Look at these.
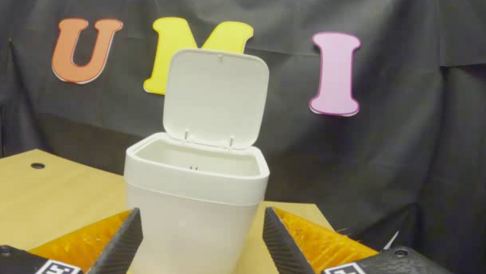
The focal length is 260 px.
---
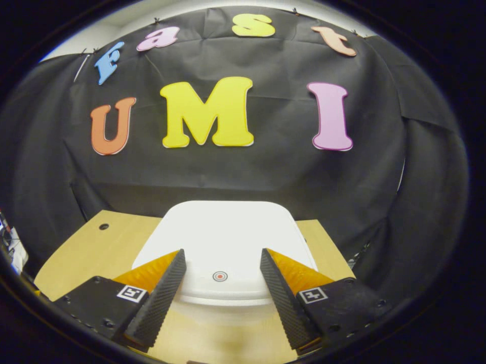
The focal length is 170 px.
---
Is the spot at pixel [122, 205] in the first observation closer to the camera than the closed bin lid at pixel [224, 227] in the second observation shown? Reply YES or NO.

NO

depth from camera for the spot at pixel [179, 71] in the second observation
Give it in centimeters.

46.0 cm

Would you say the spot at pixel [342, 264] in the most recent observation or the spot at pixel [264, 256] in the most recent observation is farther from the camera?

The spot at pixel [342, 264] in the most recent observation

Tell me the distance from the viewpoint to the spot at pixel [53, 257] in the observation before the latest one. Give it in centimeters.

7.6 cm

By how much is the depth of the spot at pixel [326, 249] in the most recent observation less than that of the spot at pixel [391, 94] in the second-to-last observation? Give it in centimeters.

25.6 cm

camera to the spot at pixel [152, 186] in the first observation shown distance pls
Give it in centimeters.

32.6 cm

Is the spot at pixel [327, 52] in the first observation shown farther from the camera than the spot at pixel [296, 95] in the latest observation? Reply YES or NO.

YES

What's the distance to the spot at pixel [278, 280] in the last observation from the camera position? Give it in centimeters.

9.3 cm

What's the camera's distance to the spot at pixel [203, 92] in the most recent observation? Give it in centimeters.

49.8 cm

